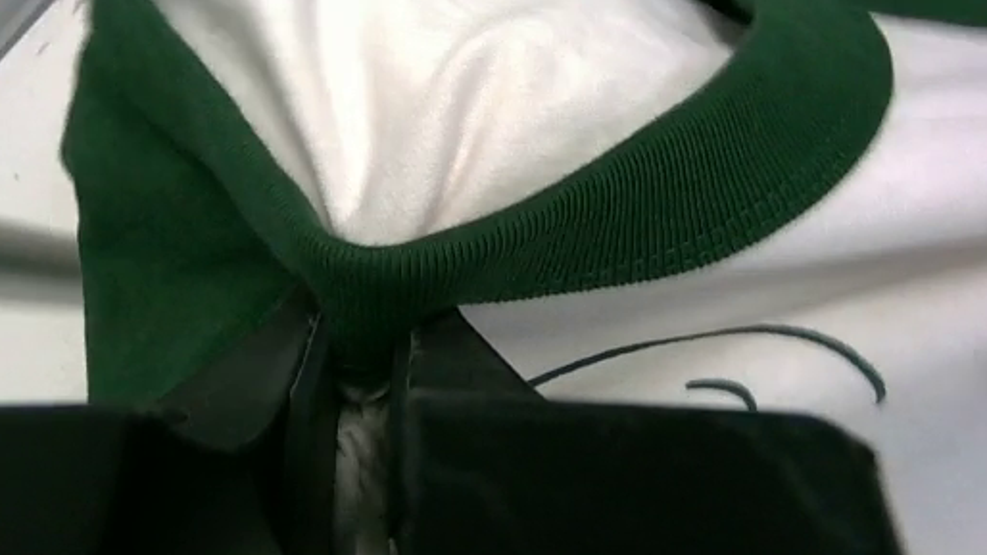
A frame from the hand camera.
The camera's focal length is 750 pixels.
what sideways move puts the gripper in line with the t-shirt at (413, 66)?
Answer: right 10 mm
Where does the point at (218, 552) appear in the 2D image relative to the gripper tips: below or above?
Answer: below
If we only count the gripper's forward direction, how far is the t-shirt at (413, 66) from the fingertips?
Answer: 33 mm
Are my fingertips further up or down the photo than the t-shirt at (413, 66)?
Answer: down
